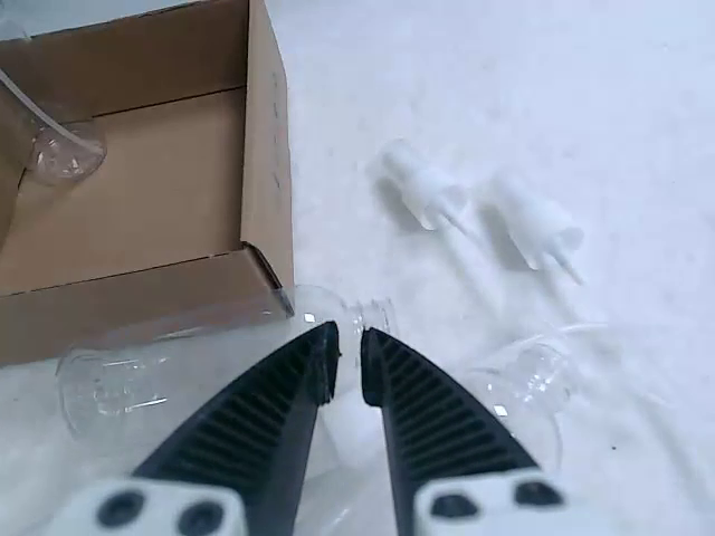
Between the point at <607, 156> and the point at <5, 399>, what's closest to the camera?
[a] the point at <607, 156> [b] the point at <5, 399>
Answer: [b]
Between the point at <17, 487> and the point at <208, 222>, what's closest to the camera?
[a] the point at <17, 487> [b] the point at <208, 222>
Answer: [a]
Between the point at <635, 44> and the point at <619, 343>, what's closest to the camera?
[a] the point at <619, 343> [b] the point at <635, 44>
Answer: [a]
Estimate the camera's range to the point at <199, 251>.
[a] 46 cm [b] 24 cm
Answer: [b]
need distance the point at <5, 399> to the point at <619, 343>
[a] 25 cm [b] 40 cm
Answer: [a]
